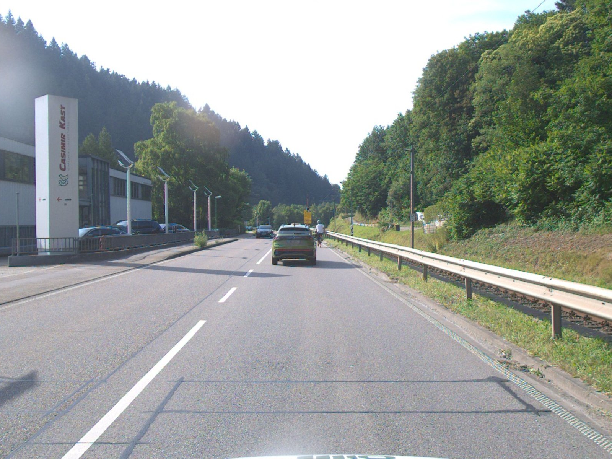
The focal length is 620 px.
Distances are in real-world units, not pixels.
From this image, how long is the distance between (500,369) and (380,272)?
42.6ft

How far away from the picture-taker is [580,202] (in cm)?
2973

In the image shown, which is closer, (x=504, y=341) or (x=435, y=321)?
(x=504, y=341)

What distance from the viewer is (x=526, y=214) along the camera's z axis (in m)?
37.0

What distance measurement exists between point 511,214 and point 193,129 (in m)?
43.8

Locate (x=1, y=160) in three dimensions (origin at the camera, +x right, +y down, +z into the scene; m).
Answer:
(-16.58, -3.59, 33.82)

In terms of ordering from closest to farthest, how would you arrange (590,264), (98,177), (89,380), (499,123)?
(89,380) < (590,264) < (499,123) < (98,177)

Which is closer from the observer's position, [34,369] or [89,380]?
[89,380]

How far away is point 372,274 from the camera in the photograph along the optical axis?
19290 millimetres

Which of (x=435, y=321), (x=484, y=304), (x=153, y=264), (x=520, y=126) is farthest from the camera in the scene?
(x=520, y=126)

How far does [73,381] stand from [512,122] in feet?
132

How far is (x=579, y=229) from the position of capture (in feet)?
101

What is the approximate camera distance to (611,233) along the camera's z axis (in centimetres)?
2657

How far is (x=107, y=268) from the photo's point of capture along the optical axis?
2068 centimetres

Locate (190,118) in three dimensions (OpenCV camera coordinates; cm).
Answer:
(-1388, -1271, 7448)

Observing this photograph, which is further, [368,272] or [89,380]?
[368,272]

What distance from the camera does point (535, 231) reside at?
35167 millimetres

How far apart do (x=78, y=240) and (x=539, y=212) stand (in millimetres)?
25322

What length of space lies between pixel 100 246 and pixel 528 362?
67.6 ft

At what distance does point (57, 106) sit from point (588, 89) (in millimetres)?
24440

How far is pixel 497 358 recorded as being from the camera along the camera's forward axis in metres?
7.11

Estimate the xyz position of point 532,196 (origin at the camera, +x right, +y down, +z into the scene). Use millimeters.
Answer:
(12395, -1715, 33624)

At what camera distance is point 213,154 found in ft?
252
